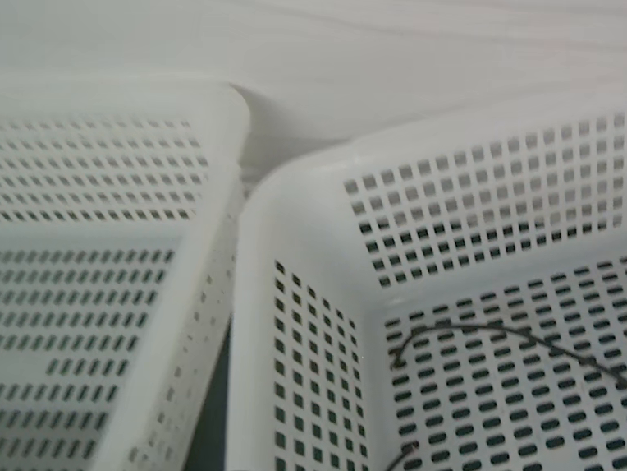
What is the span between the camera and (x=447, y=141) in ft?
0.97

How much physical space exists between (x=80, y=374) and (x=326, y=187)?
20.5 centimetres

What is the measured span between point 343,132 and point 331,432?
181mm

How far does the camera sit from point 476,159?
0.30m

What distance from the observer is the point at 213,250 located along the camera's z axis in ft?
1.00

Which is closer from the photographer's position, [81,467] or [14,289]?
[81,467]

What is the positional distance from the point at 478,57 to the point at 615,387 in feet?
0.63

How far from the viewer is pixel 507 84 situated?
12.10 inches

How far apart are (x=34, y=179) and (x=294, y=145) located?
18.2cm

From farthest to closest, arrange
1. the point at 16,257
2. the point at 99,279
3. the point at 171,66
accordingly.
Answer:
1. the point at 16,257
2. the point at 99,279
3. the point at 171,66

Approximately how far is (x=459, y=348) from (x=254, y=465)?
0.15 m

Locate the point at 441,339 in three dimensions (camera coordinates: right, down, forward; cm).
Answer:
(7.9, 6.0, 33.7)

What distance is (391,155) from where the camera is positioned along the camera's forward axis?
0.30 meters

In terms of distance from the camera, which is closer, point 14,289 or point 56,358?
point 56,358

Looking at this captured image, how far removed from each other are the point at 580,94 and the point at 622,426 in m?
0.17

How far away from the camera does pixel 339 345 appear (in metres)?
0.32

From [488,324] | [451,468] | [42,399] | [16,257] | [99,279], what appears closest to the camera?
[451,468]

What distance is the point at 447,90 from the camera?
0.32 m

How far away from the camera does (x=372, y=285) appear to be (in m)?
0.35

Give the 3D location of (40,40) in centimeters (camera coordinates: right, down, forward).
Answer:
(-14.4, -10.3, 38.4)

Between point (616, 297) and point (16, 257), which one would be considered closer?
point (616, 297)

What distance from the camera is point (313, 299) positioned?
0.31m

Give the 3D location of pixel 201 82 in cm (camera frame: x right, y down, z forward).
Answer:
(-6.0, -8.5, 37.3)
